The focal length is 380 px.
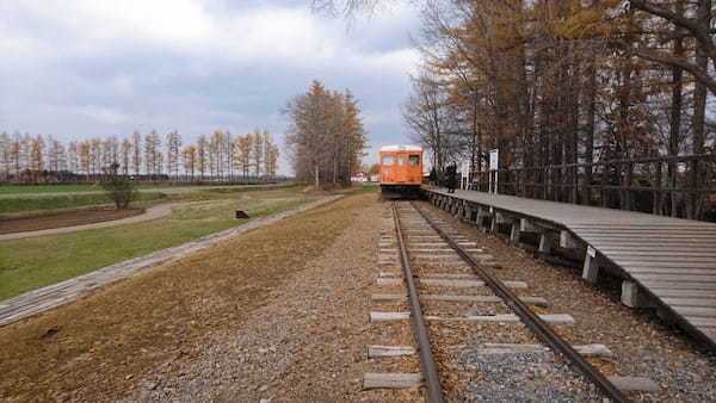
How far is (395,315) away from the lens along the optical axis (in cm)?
398

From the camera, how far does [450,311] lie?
416 centimetres

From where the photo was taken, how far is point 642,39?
1049cm

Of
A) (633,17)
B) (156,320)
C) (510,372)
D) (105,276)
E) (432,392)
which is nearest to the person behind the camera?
(432,392)

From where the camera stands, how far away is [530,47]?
1177cm

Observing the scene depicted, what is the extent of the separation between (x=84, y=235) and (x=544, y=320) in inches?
665

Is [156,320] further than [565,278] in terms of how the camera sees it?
No

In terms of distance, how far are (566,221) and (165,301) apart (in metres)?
5.72

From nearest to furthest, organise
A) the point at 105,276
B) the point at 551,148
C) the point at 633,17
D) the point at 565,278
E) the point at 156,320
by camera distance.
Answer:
the point at 156,320, the point at 565,278, the point at 105,276, the point at 633,17, the point at 551,148

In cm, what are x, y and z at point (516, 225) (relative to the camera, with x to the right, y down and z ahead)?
(332, 51, 808)

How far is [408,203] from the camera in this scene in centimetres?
2097

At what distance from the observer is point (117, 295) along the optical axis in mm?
5715

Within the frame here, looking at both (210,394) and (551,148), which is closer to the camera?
(210,394)

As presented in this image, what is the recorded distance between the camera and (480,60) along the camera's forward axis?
17516 millimetres

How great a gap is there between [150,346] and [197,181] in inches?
2982

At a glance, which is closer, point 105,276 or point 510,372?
point 510,372

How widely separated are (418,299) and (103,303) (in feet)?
14.3

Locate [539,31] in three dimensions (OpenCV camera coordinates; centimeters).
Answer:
(600, -561, 1269)

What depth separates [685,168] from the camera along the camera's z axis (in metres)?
11.2

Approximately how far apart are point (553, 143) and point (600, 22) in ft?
21.1

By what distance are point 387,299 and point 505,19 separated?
42.3 ft

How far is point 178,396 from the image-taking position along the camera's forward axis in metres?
2.75

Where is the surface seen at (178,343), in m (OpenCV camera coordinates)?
(-1.73, 1.37, 3.70)
